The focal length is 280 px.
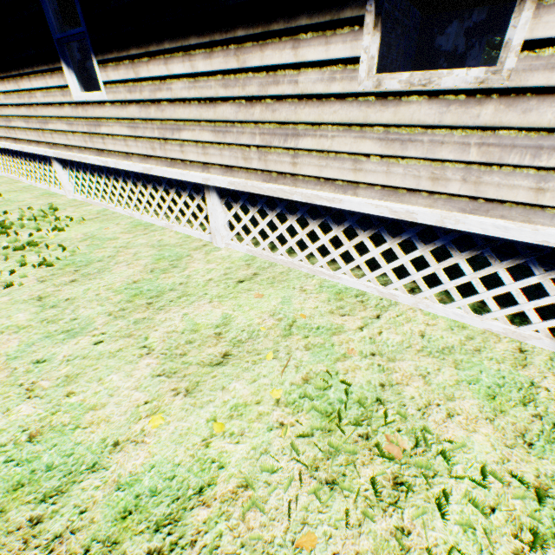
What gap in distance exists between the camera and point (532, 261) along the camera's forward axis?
7.47 feet

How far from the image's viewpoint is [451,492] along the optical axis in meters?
1.58

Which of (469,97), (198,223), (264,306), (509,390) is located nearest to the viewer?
(469,97)

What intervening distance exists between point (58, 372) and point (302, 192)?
2.78 meters

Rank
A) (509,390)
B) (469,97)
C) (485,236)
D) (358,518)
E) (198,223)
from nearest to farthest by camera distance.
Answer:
1. (358,518)
2. (469,97)
3. (509,390)
4. (485,236)
5. (198,223)

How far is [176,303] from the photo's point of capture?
123 inches

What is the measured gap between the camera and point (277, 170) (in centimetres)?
313

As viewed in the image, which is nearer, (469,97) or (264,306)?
(469,97)

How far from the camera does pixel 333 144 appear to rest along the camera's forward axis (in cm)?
266

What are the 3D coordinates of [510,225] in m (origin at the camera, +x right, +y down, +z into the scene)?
(1.76, -0.40, 2.10)

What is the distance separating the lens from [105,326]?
2.81m

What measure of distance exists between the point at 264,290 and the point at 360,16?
258 cm

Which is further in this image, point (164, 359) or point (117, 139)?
point (117, 139)

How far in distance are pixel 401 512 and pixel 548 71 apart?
9.04 ft

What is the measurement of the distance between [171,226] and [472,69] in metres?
4.46

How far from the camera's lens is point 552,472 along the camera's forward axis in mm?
1660

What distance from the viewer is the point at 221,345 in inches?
101

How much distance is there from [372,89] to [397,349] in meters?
2.22

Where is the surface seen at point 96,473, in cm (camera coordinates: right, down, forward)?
(-110, 119, 169)

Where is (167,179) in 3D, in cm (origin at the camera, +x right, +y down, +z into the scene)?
(-175, -157, 442)

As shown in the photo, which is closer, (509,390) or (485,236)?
(509,390)

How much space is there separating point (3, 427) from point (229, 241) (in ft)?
10.1

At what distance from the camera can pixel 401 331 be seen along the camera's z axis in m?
2.69
